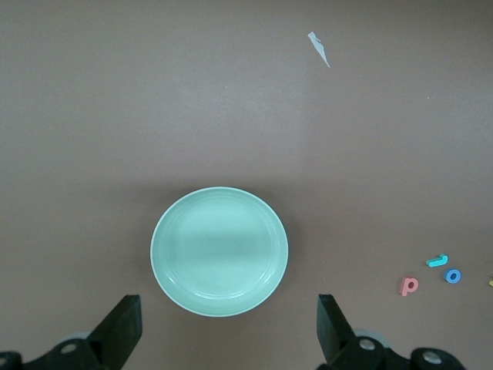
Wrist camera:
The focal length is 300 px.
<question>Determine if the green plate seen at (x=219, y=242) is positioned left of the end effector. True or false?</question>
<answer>true</answer>
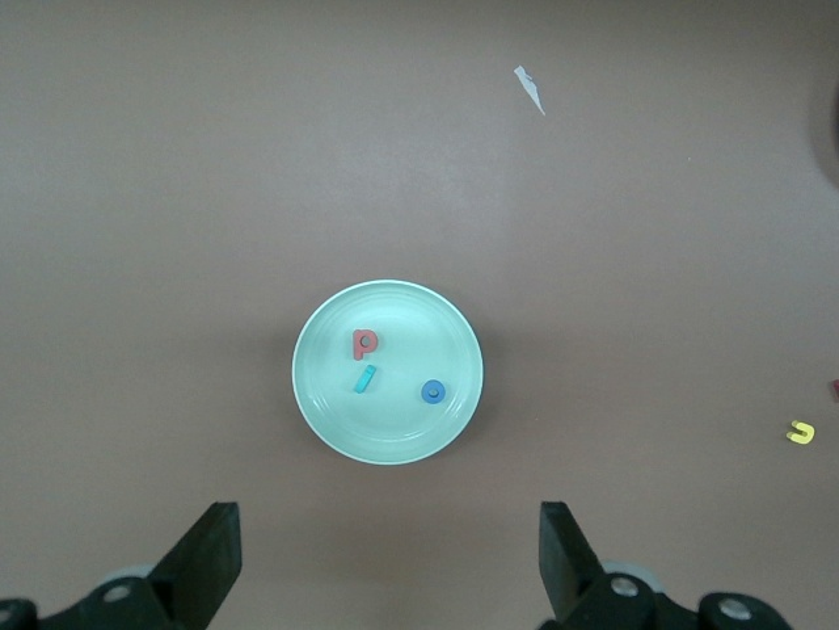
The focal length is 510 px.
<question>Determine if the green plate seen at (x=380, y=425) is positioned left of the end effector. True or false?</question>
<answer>true</answer>
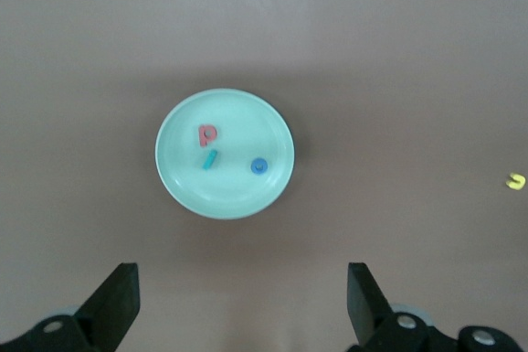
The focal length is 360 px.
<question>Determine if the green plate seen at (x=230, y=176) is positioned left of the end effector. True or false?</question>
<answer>true</answer>
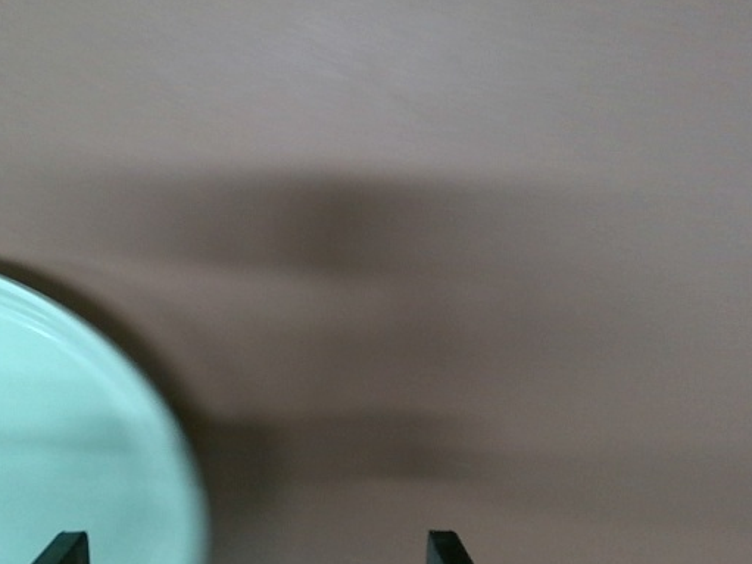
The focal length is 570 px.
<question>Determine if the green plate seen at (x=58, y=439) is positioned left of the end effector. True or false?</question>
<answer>true</answer>
